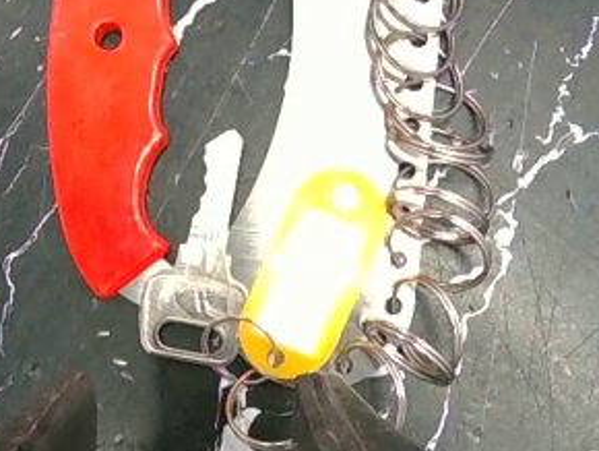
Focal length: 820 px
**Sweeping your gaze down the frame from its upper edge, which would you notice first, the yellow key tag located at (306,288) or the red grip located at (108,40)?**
the red grip

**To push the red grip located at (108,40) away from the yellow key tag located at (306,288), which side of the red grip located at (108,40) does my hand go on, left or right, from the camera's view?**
right

